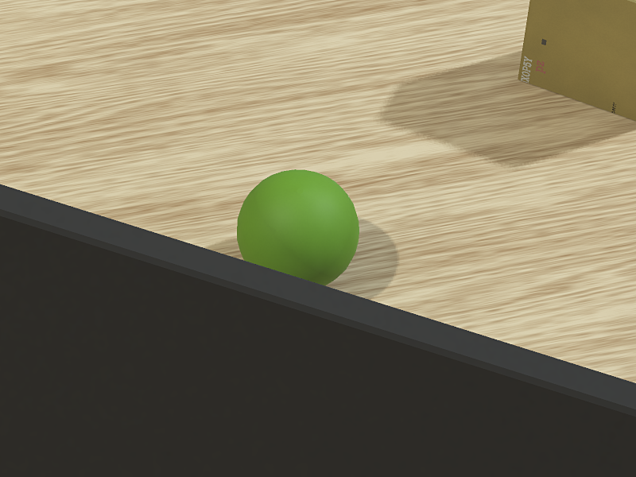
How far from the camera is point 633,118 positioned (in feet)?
3.85

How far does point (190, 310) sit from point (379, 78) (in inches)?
27.52

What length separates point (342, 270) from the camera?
107.9cm

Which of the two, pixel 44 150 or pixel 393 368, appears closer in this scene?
pixel 393 368

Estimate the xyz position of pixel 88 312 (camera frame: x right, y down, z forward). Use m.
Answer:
(-0.050, 0.016, 0.511)

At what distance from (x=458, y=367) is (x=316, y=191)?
1.932 feet

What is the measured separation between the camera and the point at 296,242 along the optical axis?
1058 millimetres

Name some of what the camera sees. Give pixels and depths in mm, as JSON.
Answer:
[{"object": "ball", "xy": [299, 226], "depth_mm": 1058}]

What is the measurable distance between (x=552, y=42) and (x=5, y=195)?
0.69 meters

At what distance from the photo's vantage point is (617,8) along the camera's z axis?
3.688 feet

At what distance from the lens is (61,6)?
1210 millimetres

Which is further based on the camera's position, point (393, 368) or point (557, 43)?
point (557, 43)

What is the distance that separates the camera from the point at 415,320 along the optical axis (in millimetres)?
482

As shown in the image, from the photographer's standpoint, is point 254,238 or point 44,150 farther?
point 44,150

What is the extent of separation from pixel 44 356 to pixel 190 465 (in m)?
0.04

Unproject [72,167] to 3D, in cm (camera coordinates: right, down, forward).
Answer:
(-11.9, -3.5, 114.2)

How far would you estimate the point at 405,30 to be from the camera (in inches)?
47.58

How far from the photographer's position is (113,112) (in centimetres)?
116.5
